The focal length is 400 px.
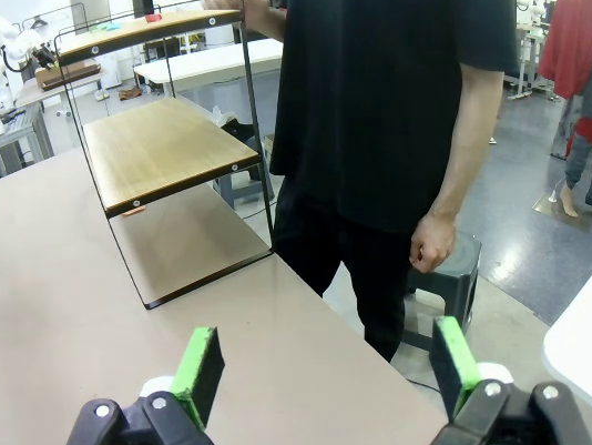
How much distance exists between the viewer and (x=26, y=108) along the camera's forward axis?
7.742 ft

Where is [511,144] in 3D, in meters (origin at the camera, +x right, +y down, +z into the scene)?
(1.720, -0.620, 2.831)

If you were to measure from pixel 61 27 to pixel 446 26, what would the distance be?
6326 mm

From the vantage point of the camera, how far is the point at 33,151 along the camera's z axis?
2.076m

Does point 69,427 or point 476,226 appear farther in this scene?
point 476,226

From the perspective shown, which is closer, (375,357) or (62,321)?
(375,357)

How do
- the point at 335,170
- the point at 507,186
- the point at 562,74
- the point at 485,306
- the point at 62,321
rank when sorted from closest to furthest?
the point at 62,321, the point at 335,170, the point at 485,306, the point at 562,74, the point at 507,186

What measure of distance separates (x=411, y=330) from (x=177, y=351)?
3.462ft

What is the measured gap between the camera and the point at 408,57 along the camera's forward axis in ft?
1.649

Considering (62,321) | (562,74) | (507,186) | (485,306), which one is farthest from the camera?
(507,186)

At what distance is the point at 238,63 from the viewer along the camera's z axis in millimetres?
1837

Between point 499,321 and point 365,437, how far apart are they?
136.1 centimetres

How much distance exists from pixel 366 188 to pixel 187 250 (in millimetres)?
302

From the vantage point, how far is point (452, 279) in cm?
114.6

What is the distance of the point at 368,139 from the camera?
587 millimetres

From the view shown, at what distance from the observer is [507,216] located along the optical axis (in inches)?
80.50

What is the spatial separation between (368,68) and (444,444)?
1.759 feet

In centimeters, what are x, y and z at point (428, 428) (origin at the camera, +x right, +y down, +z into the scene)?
(12.9, 20.4, 34.2)

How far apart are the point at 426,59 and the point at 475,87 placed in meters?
0.078

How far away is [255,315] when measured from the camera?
496 millimetres

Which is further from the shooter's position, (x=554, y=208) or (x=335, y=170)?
(x=554, y=208)

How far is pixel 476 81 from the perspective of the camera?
485mm

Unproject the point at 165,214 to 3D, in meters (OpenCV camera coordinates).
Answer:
(-0.240, -0.014, 0.711)
